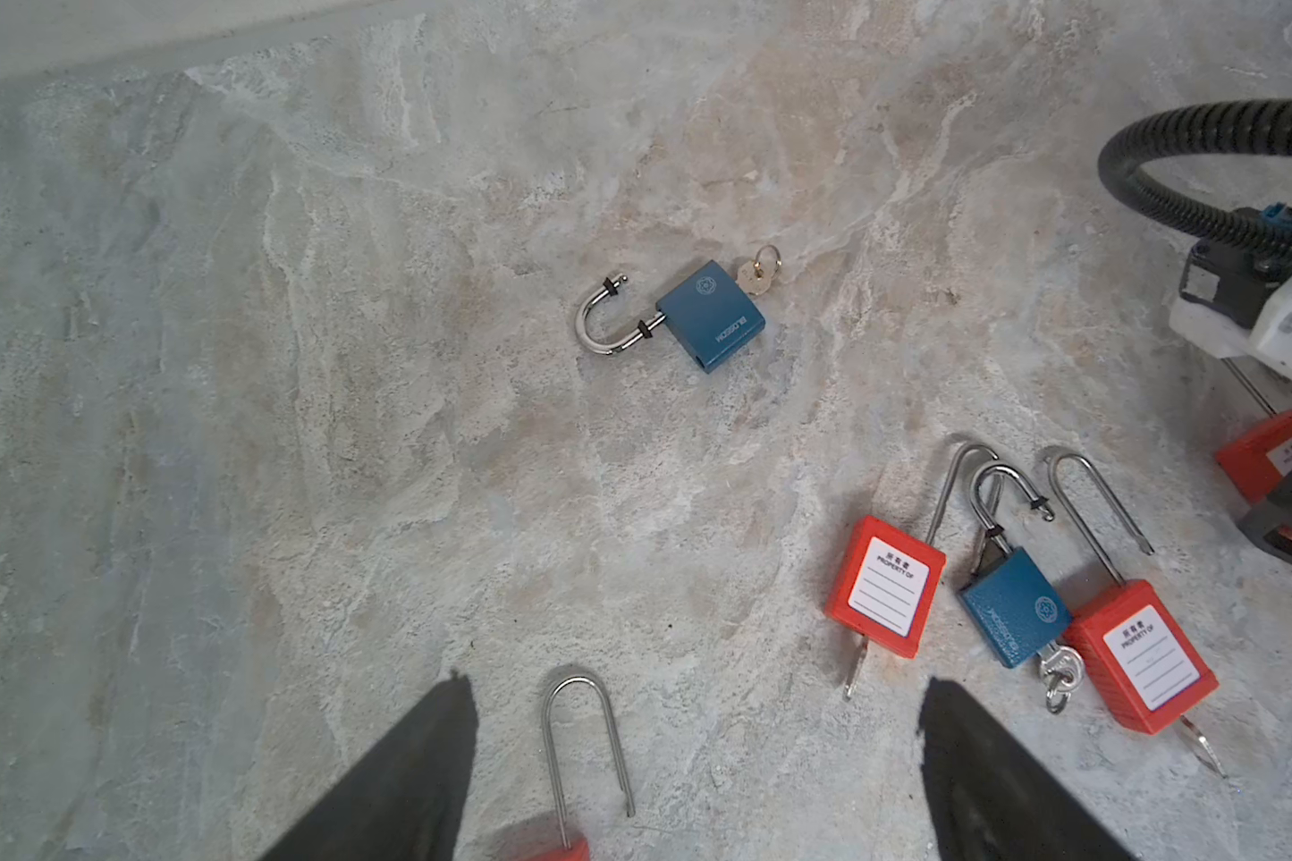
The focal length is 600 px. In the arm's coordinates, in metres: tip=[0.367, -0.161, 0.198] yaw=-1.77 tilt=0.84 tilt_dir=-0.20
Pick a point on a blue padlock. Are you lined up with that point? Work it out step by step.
Blue padlock: at (712, 316)
Where the gripper would land if it went straight down: (686, 649)
Gap right in the image: about 0.013 m
Gap up in the image: about 0.147 m
Image right, in the arm's axes = (cos(yaw), sin(yaw)) = (cos(-1.77), sin(-1.77)) = (-0.198, -0.980)
Image up, in the arm's axes = (-sin(yaw), cos(yaw)) = (0.980, -0.198)
Move = gap right * image right + gap up * image up = 0.013 * (-0.198, -0.980) + 0.147 * (0.980, -0.198) = (0.141, -0.042) m
Goal = tip + move = (0.367, -0.161) + (0.141, -0.042) = (0.508, -0.203) m
Length of the move = sqrt(0.141^2 + (-0.042)^2) = 0.147 m
Lined up (within 0.02 m)? 0.147 >= 0.02, so no
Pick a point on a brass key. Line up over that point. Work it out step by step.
Brass key: at (756, 275)
Where the gripper would land if it went straight down: (686, 649)
Gap right in the image: about 0.038 m
Gap up in the image: about 0.172 m
Image right, in the arm's axes = (cos(yaw), sin(yaw)) = (cos(-1.77), sin(-1.77)) = (-0.198, -0.980)
Image up, in the arm's axes = (-sin(yaw), cos(yaw)) = (0.980, -0.198)
Move = gap right * image right + gap up * image up = 0.038 * (-0.198, -0.980) + 0.172 * (0.980, -0.198) = (0.161, -0.071) m
Goal = tip + move = (0.367, -0.161) + (0.161, -0.071) = (0.528, -0.232) m
Length of the move = sqrt(0.161^2 + (-0.071)^2) = 0.176 m
Lined up to begin with (within 0.02 m)? 0.176 >= 0.02, so no
